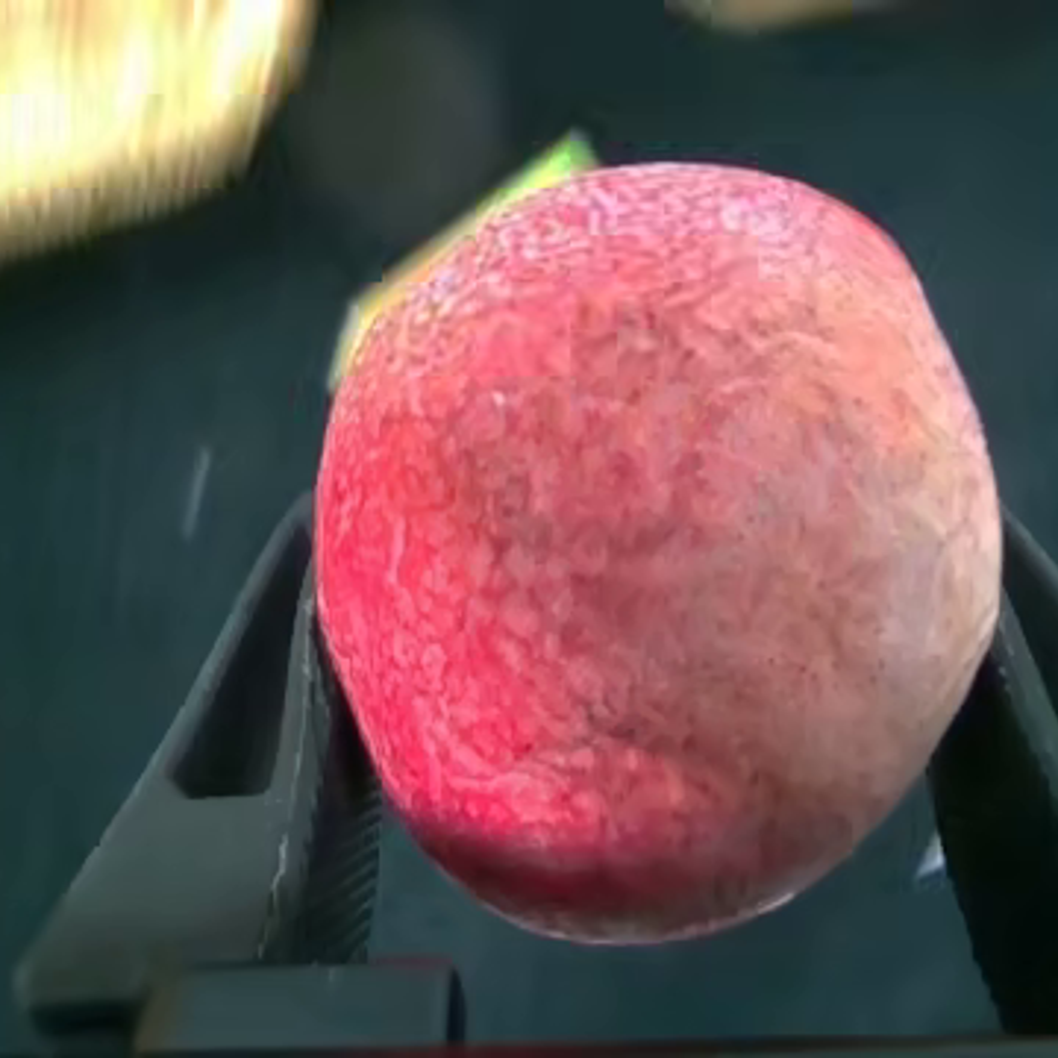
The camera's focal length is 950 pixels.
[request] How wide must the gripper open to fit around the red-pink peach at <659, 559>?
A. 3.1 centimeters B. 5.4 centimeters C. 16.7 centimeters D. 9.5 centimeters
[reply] B
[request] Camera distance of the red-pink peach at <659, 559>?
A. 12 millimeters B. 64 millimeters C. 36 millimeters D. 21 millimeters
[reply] B
